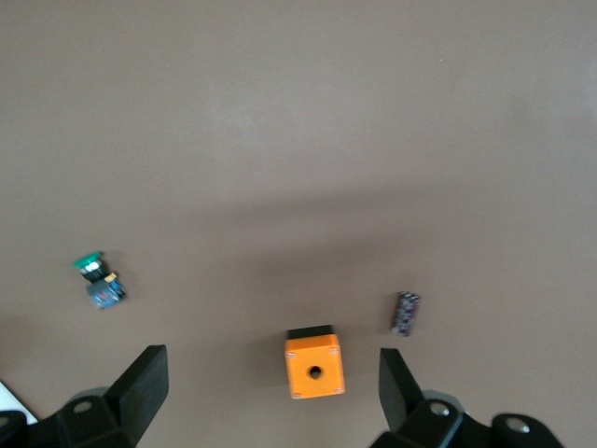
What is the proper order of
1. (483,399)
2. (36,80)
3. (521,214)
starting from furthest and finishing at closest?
(483,399)
(521,214)
(36,80)

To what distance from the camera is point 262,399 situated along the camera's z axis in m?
0.59

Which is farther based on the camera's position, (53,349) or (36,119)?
(53,349)

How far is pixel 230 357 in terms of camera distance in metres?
0.57

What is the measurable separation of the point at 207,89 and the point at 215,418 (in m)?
0.52

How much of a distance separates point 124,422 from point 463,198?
522 millimetres

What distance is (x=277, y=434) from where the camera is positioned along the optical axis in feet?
1.98

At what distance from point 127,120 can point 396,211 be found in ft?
1.32

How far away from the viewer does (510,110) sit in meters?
0.51

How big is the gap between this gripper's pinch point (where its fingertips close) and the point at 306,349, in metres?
0.36

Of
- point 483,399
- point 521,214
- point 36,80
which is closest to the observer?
point 36,80

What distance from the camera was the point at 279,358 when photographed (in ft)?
1.89

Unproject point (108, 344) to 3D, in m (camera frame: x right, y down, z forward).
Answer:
(-0.300, 0.187, 0.560)

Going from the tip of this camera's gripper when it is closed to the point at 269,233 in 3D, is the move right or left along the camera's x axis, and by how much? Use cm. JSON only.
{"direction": "left", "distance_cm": 3.6}

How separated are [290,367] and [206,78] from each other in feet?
1.36

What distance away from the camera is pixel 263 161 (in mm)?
511

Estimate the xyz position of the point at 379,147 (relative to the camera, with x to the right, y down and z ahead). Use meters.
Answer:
(0.111, -0.111, 0.513)

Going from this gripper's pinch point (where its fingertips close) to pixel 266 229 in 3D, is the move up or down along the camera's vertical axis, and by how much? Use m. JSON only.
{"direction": "up", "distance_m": 0.054}

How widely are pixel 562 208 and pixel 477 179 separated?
0.14m

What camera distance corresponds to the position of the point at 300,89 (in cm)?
49.3

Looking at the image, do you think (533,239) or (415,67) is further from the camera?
(533,239)

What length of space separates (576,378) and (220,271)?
61.4 centimetres

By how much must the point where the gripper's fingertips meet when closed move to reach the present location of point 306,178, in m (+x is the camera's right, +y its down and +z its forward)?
(0.019, -0.127, 0.355)

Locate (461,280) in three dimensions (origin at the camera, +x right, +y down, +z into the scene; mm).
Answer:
(249, 85, 558)

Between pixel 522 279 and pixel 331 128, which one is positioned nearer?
pixel 331 128

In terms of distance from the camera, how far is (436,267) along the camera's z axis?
552 mm

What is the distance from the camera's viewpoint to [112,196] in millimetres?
514
